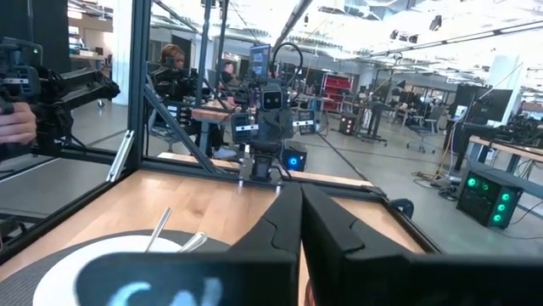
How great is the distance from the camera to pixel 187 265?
3.3cm

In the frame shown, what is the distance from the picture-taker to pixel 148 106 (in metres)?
0.774

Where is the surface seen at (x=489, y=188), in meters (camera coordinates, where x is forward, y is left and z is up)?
(2.687, -2.180, -0.364)

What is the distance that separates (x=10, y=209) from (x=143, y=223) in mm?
2192

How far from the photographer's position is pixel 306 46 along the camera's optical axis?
15.304 ft

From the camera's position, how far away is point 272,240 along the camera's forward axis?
2.42 inches

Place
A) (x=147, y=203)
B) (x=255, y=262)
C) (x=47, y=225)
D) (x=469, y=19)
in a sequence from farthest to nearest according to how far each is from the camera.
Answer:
(x=469, y=19), (x=147, y=203), (x=47, y=225), (x=255, y=262)

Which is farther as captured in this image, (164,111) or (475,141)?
(475,141)

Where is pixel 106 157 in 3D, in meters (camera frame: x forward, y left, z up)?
(0.800, 0.483, -0.018)

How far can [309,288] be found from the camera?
0.407 m

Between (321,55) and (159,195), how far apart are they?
457.0 cm

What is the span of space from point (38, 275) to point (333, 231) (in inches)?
18.91

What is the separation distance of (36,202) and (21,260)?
222.8 centimetres

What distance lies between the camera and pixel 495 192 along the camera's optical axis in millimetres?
2628

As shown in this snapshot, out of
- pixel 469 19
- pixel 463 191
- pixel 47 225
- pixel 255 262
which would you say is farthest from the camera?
pixel 469 19

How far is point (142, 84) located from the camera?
2.413 ft

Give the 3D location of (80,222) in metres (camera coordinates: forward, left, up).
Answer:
(0.509, 0.358, -0.133)

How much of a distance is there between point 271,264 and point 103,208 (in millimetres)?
644

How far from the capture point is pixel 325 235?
2.71 inches

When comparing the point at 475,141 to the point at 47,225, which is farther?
the point at 475,141

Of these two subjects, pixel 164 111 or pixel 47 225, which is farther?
pixel 164 111

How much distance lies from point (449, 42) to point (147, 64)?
519.2cm

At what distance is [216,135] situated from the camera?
223.7 centimetres
